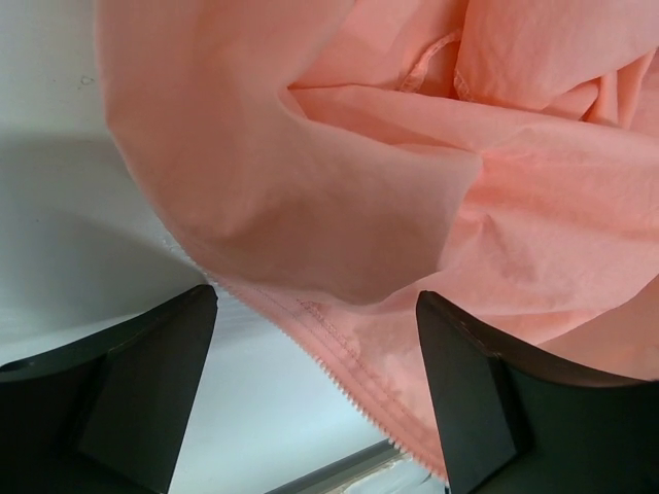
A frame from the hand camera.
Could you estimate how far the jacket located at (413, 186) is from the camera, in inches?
About 4.3 inches from the camera.
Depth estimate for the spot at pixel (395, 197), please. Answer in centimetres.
10.8 centimetres from the camera.
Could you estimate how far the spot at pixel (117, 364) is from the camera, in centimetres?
8.5 centimetres.
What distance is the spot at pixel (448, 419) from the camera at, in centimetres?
Close to 11.0 centimetres.
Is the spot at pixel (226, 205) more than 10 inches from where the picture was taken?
no
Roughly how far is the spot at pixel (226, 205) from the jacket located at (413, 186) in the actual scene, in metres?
That's roughly 0.049 metres.
